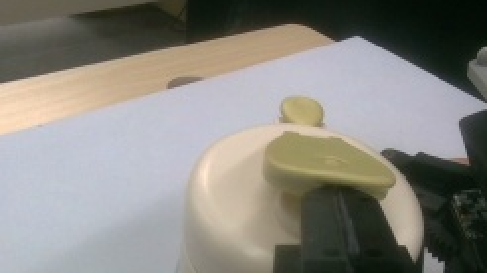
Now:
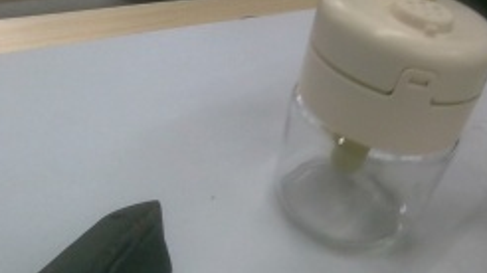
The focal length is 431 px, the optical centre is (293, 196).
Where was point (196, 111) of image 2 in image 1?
[97, 235]
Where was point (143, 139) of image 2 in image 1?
out of view
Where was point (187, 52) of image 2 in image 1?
[95, 146]
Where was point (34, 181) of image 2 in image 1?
out of view
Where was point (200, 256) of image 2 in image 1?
out of view
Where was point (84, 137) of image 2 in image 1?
out of view
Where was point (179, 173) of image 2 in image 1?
out of view
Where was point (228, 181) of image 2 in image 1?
out of view
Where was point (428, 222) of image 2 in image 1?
out of view
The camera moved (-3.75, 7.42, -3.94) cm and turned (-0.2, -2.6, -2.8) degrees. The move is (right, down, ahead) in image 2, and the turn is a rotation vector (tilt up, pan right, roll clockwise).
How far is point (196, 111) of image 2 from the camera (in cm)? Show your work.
Same point in image 1: (97, 235)
Lens distortion: small
Corrected for the turn = (97, 235) rotated by (0.2, 2.6, 2.8) degrees = (119, 224)
Shift in y = 224 - 111 = 113 px
Pixels from centre = 224 - 196 = 28 px
Depth = (focal length * move down - pixels from centre * move ahead) / shift = (431 * 7.42 - 28 * (-3.94)) / 113 = (3198.02 - (-110.32)) / 113 = 3308.34 / 113 = 29.3 cm
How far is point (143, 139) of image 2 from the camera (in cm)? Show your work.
Same point in image 1: out of view, so can't triangulate
Depth ≈ 26.1 cm
